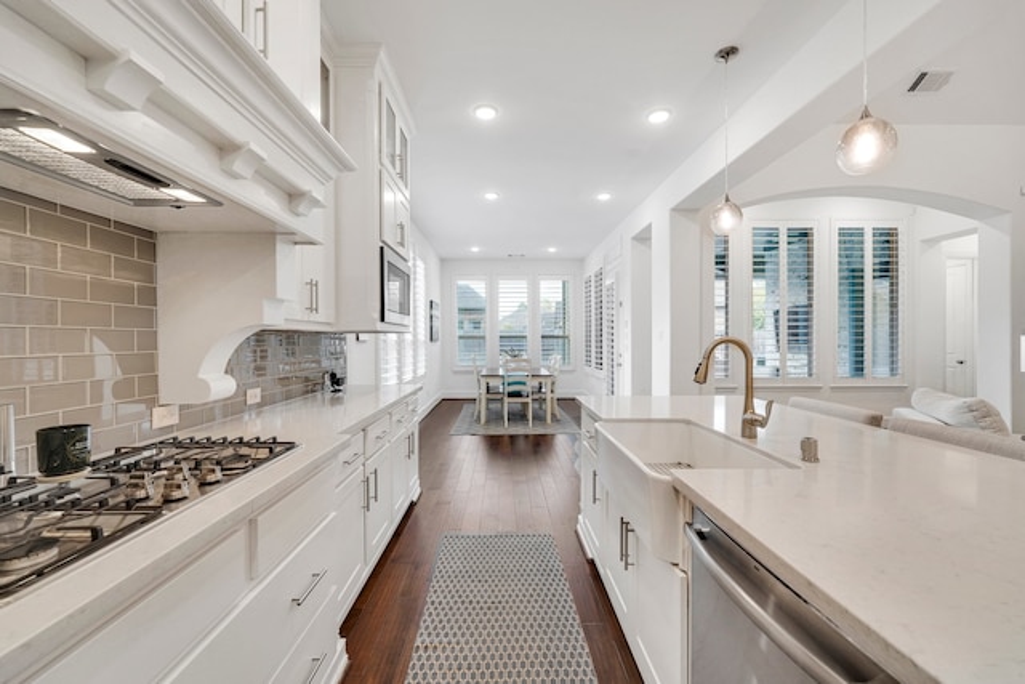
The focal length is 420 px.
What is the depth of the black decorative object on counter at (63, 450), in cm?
98.3
